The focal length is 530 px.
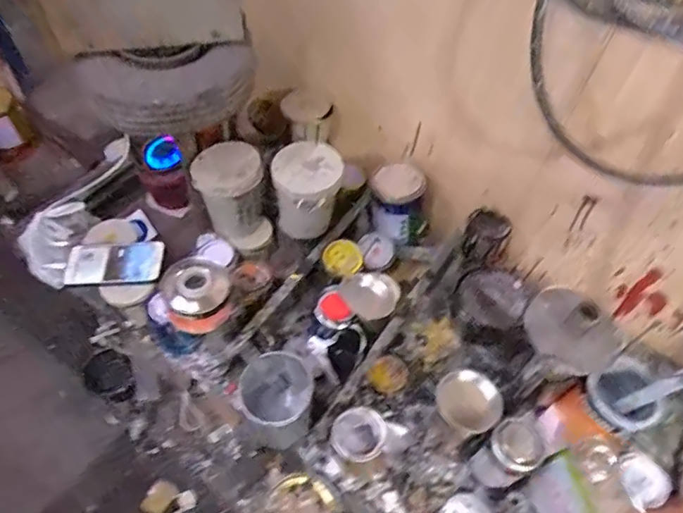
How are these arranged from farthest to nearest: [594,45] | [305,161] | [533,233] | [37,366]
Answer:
[37,366], [533,233], [305,161], [594,45]

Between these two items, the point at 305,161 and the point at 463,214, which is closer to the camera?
the point at 305,161

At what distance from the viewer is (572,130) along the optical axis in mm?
752

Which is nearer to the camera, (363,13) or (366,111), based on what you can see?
(363,13)

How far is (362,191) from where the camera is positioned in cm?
106.9

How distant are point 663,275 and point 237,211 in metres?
0.70

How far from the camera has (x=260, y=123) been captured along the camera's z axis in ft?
3.55

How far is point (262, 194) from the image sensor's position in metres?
0.93

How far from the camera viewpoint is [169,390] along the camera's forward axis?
1.39 meters

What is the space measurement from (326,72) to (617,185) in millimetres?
536

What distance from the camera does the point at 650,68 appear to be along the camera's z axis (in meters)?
0.67

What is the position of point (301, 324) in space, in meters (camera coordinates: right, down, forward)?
(-0.073, 0.122, 0.953)

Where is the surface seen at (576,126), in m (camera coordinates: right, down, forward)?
(0.332, -0.184, 0.747)

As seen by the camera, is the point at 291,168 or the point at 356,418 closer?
the point at 356,418

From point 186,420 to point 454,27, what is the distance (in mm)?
1125

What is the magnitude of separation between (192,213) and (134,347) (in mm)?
506

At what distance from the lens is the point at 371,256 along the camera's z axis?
97.9 centimetres

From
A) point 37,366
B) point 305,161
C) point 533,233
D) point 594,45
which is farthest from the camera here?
point 37,366

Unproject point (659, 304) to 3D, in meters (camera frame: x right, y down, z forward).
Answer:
(0.535, 0.081, 0.890)

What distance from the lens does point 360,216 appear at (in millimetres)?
995

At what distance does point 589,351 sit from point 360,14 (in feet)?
2.13

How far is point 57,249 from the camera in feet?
3.08

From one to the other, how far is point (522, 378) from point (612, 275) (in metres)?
0.29
